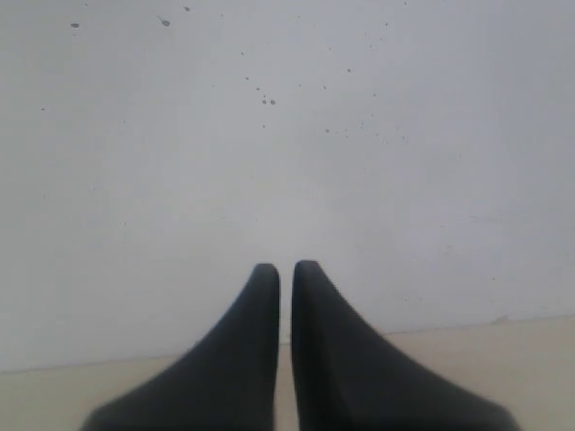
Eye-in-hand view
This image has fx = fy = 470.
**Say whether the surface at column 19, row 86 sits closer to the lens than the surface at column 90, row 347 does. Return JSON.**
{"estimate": true}

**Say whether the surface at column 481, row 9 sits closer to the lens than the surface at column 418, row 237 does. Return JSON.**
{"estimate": true}

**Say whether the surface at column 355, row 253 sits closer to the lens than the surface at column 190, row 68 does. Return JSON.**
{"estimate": false}

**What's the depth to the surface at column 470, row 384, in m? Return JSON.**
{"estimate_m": 0.544}

